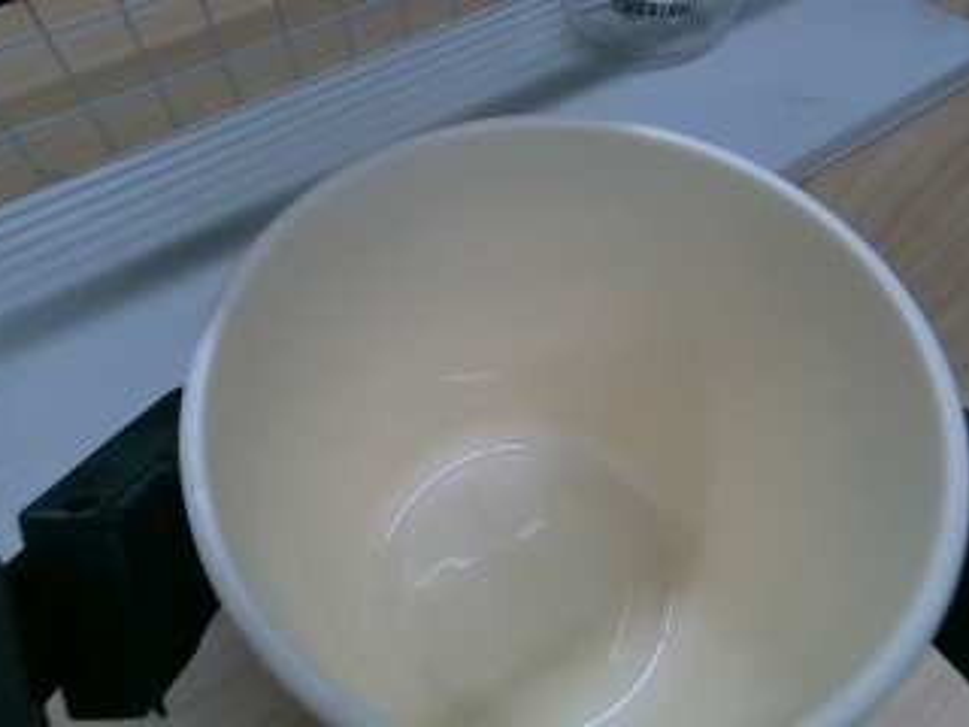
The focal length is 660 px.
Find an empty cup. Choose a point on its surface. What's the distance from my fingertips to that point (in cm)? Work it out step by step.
Where the fingertips would meet: pixel (531, 407), depth ≈ 11.4 cm
Empty cup: pixel (573, 410), depth ≈ 12.5 cm
Ahead = object depth − fingertip depth = 12.5 − 11.4 = 1.1 cm
Right of the fingertips ≈ 0.9 cm
Down from the fingertips ≈ 0.1 cm
Distance = √(ahead² + right² + down²) = √(1.1² + 0.9² + 0.1²) = 1.4 cm
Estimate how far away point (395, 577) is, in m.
0.11
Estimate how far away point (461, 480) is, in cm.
12.7
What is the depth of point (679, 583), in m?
0.11
